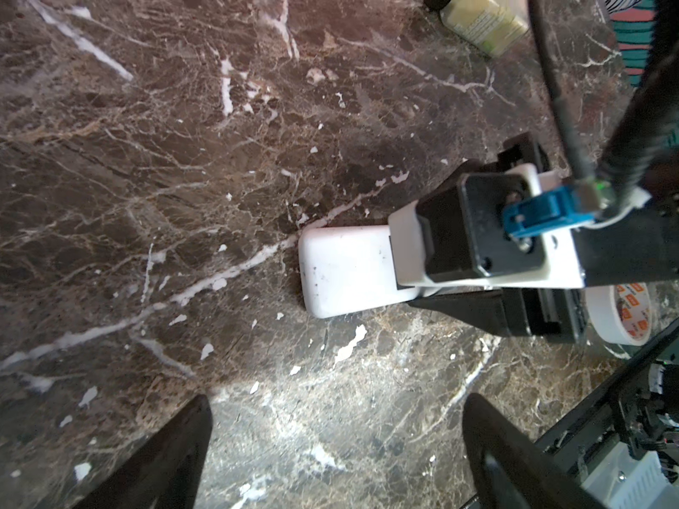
Of the point at 655,479 and the point at 653,300, the one sitting further away is the point at 653,300.
From the viewpoint of this photo, the point at 356,278 is 18.5 cm away.
Between the point at 322,287 and the point at 619,456, the one that comes first in depth is the point at 322,287.
The estimated depth of the point at 371,266 from the camera is 19.0 cm.
